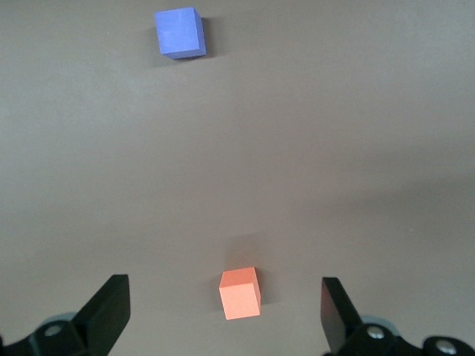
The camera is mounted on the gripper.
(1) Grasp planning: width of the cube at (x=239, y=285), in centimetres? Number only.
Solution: 6.8
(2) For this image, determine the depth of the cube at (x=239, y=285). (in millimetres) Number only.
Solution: 560
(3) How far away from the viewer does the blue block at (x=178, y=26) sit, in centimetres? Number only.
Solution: 47.9
